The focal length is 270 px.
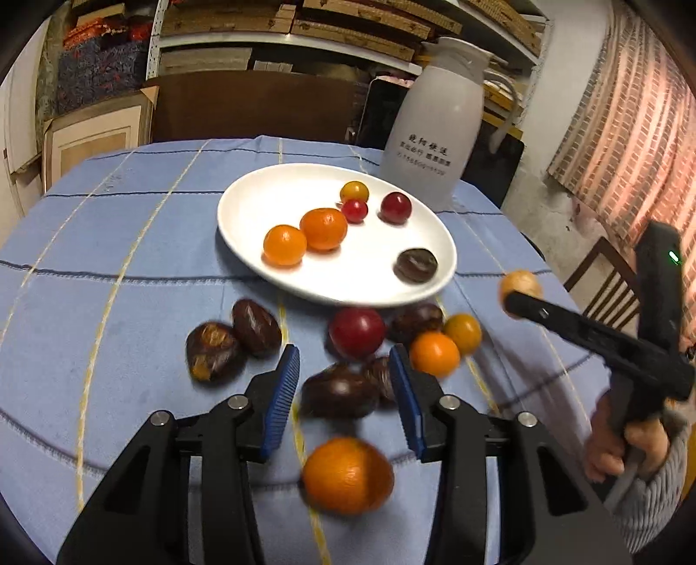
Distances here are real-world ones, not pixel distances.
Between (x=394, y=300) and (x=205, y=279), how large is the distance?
0.159m

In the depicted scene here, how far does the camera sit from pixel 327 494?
9.5 cm

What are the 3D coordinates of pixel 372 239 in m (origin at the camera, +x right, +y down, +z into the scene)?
(0.032, -0.053, 0.300)

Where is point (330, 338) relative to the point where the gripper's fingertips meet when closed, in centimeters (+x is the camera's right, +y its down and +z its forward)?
(-0.9, 0.2, 5.2)

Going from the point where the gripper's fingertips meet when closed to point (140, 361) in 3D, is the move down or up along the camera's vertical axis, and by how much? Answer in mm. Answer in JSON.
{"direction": "down", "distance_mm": 19}

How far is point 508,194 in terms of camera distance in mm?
1383

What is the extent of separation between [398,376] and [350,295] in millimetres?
133

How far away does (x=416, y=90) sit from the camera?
0.316m

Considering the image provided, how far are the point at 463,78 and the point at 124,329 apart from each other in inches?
19.49

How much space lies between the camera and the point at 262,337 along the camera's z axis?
0.156 metres

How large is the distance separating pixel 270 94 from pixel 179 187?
0.811 meters

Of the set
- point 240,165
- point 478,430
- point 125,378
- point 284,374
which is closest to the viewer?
point 478,430

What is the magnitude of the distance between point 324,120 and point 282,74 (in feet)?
0.897

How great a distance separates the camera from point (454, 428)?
64 millimetres

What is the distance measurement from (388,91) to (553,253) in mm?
1213

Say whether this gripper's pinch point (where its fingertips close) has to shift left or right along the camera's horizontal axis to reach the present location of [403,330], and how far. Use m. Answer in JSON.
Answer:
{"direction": "right", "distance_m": 0.045}

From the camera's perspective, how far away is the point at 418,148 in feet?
1.151

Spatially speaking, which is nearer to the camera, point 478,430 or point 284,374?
point 478,430

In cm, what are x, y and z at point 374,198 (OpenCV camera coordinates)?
(4.4, -12.5, 36.4)

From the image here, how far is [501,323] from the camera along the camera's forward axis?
0.264 m

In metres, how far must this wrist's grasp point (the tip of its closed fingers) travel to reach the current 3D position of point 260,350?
0.059

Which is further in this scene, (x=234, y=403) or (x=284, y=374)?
(x=284, y=374)

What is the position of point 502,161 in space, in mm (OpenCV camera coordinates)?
(937, -735, 1256)

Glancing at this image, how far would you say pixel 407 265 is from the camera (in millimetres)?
247

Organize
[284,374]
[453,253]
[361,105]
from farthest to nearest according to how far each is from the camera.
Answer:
[361,105]
[453,253]
[284,374]

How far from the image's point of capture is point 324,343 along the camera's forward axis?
0.648 feet

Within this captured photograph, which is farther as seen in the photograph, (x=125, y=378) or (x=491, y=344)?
(x=491, y=344)
